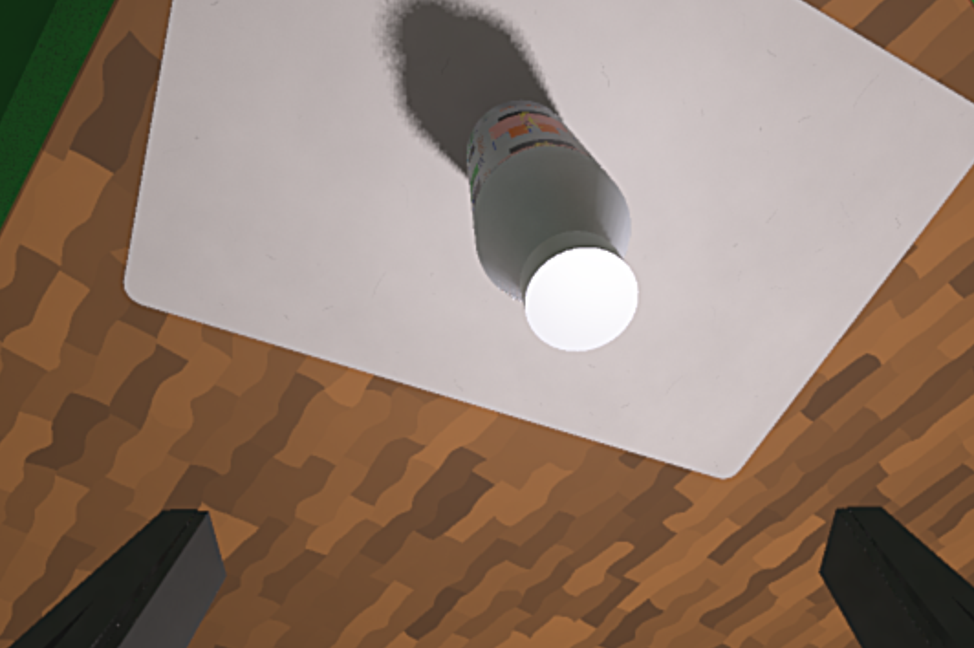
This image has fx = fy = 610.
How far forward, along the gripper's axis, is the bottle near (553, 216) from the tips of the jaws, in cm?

10.9

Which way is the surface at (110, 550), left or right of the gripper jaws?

left

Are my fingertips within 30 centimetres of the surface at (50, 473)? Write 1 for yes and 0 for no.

0

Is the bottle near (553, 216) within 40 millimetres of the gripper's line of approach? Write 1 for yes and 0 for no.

1

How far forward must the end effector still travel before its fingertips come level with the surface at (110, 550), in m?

0.240

